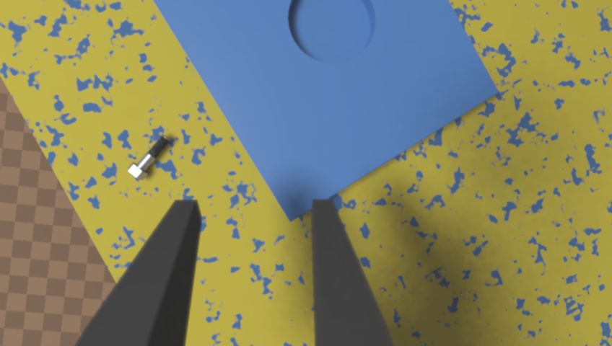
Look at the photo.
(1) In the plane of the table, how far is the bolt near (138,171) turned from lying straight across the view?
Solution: 50 degrees.
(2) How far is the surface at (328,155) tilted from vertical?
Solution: 90 degrees.
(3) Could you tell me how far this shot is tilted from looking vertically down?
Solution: 6 degrees.
